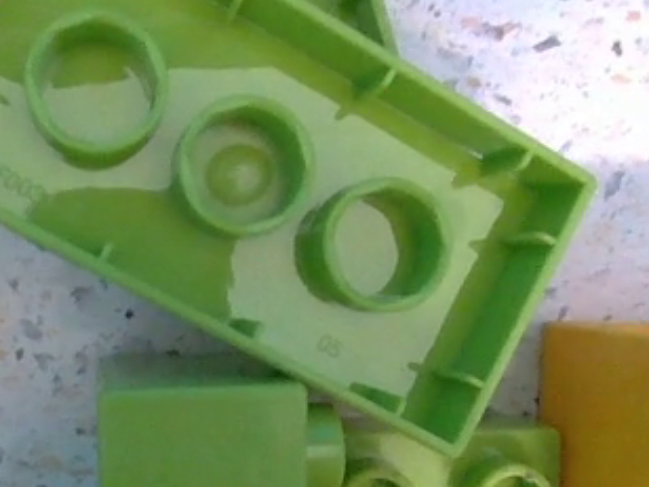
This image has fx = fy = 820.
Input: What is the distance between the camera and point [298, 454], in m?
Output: 0.073 m.
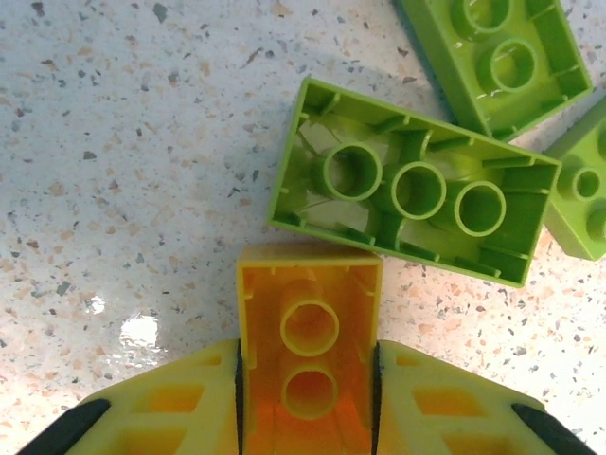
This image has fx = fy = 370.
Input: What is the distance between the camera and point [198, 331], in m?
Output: 0.101 m.
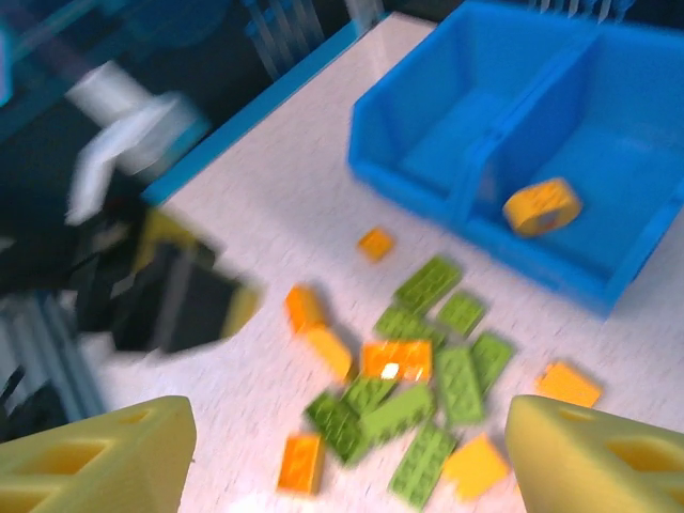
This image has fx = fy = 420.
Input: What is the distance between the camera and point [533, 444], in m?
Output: 0.082 m.
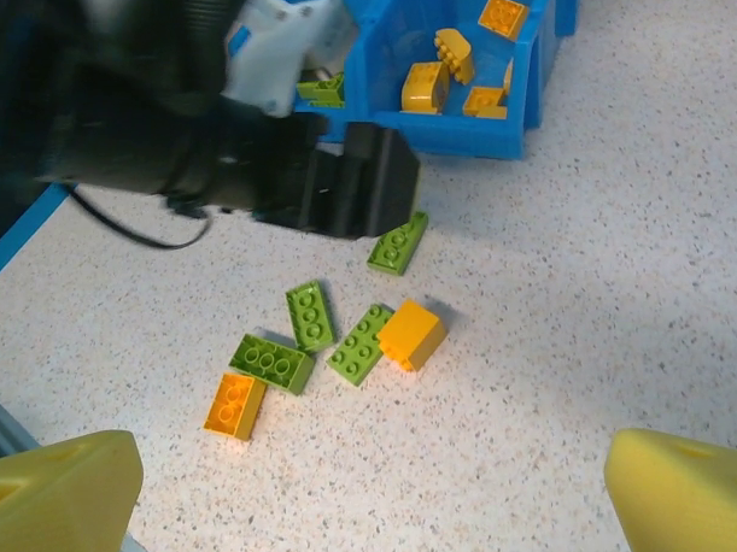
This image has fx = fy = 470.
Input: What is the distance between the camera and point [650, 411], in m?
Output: 0.301 m.
